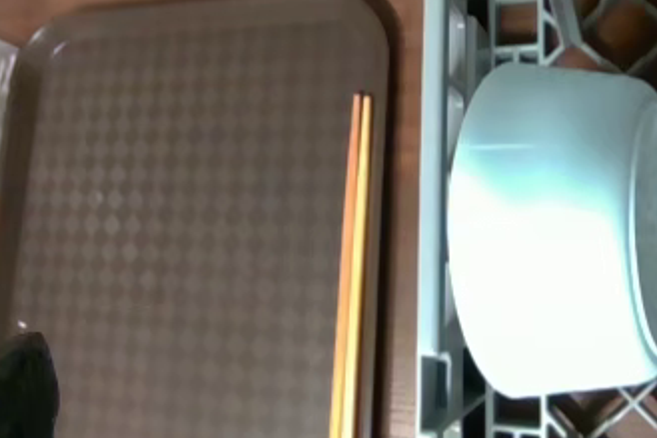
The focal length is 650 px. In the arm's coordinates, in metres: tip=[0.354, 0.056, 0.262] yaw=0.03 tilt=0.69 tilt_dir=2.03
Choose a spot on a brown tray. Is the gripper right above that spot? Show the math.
Brown tray: at (176, 153)
Going straight down, the gripper lands at: (513, 331)
Error right in the image ≈ -0.251 m
Error up in the image ≈ 0.095 m
Image right, in the arm's axes = (cos(yaw), sin(yaw)) = (cos(0.03), sin(0.03)) = (1.000, 0.030)
Image up, in the arm's axes = (-sin(yaw), cos(yaw)) = (-0.030, 1.000)
Move = error right × image right + error up × image up = -0.251 × (1.000, 0.030) + 0.095 × (-0.030, 1.000) = (-0.254, 0.087) m
Target = tip + move = (0.354, 0.056) + (-0.254, 0.087) = (0.100, 0.143) m
Length of the move = √((-0.254)² + 0.087²) = 0.268 m
Lined up (within 0.02 m)? 0.268 ≥ 0.02, so no
